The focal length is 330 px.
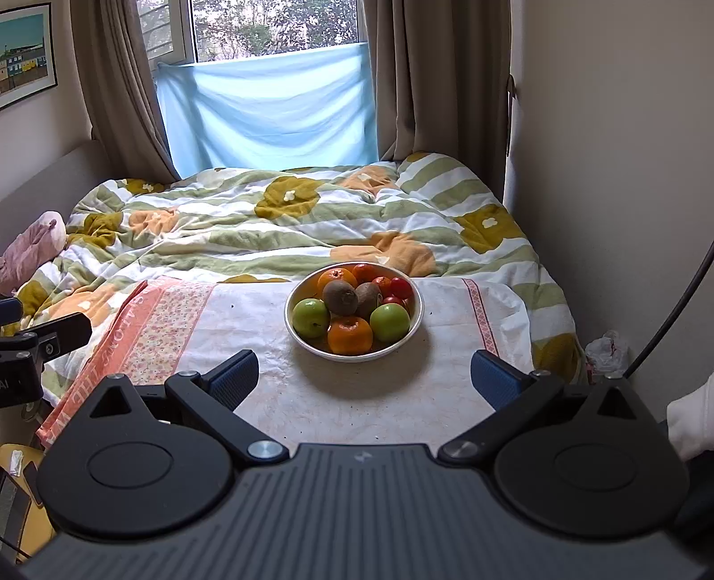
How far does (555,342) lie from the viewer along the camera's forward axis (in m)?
0.617

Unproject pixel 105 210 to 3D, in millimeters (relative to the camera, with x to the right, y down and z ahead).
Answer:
(-1129, -283, 1136)

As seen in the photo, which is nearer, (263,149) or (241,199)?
(241,199)

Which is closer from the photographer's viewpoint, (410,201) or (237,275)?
(237,275)

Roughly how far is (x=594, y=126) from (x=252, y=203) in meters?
1.182

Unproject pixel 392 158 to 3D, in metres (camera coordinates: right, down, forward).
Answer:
(0.140, -0.523, 1.436)

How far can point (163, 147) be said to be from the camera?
56.64 inches

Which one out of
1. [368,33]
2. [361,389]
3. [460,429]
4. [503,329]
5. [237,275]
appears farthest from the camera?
[368,33]

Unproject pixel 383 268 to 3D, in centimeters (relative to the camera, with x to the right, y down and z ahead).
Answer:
(3.6, -1.0, 52.9)

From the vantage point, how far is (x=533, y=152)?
1.129 meters

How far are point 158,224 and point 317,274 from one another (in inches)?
36.13

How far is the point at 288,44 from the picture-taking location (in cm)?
129.4

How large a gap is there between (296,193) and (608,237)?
3.322ft

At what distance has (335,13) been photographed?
120.3 cm

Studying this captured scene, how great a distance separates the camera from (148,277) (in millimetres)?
930

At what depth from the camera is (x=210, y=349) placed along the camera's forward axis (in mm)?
453

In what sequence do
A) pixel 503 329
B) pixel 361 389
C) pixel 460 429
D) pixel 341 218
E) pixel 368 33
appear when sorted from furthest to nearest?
1. pixel 368 33
2. pixel 341 218
3. pixel 503 329
4. pixel 361 389
5. pixel 460 429

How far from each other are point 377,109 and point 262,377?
123.7 centimetres

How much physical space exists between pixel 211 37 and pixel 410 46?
101.2cm

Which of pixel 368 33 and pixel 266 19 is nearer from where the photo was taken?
pixel 368 33

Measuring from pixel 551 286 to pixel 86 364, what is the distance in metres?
0.959

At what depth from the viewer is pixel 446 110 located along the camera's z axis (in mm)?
1225

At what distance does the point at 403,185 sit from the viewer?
1269 millimetres
